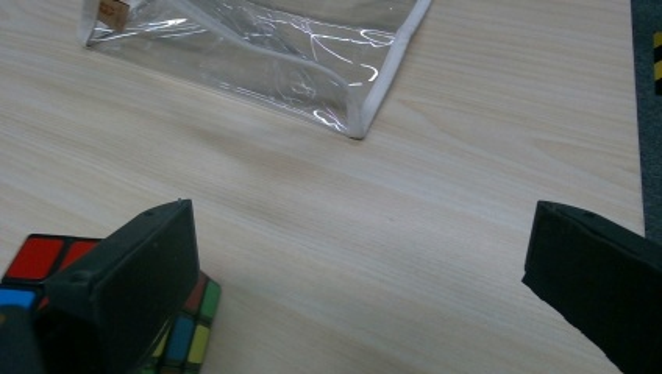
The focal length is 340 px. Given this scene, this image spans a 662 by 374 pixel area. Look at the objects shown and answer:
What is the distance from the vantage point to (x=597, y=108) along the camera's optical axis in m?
0.219

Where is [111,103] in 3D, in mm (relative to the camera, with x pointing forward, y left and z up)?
(241, 157, 60)

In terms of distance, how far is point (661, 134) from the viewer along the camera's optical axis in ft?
3.132

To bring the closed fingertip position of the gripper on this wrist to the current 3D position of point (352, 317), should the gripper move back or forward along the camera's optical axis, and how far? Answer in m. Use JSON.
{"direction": "forward", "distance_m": 0.046}

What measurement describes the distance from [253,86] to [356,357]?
187mm

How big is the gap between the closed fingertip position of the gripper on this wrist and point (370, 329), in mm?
73

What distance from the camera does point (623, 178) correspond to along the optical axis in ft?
0.626

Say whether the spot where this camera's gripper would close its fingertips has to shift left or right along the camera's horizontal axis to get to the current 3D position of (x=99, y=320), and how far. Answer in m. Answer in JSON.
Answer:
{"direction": "left", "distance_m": 0.046}

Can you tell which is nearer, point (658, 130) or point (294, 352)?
point (294, 352)

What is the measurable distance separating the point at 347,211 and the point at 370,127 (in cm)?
6.3

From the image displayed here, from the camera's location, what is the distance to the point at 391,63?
24.9cm

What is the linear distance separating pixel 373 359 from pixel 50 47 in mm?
343

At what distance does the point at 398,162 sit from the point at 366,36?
0.405ft

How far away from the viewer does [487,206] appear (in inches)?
7.29

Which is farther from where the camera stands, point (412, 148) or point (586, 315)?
point (412, 148)

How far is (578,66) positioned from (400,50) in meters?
0.127

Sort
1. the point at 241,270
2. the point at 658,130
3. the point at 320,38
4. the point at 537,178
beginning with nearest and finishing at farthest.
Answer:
the point at 241,270 → the point at 537,178 → the point at 320,38 → the point at 658,130

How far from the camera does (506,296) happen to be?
0.524 ft

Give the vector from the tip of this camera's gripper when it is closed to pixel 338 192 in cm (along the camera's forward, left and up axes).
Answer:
(8.2, 0.4, 0.3)

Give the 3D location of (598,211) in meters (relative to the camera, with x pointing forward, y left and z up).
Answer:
(0.181, -0.144, -0.013)

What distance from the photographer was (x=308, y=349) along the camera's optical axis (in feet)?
0.496

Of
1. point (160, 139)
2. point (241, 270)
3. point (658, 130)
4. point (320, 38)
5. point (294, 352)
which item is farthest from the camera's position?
point (658, 130)

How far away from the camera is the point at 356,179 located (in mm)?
198

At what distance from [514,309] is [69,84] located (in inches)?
12.89

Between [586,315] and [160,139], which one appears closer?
[586,315]

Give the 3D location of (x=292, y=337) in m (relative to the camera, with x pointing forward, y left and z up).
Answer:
(0.154, 0.017, -0.069)

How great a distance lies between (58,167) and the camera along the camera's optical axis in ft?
0.698
